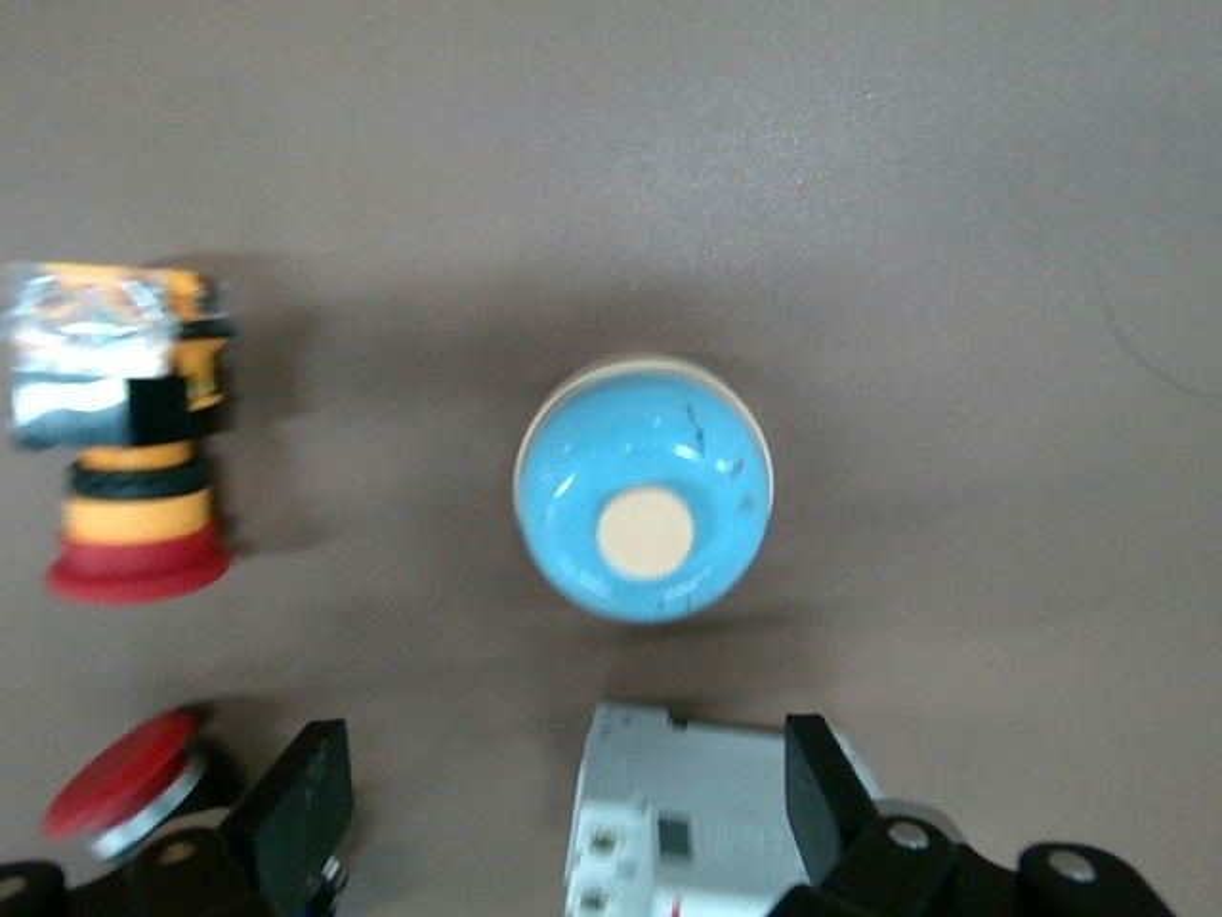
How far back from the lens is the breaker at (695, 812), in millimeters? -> I'd say 173 mm.
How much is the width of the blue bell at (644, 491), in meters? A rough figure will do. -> My estimate is 0.06 m.
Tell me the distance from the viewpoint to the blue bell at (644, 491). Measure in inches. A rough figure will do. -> I'd say 6 in.
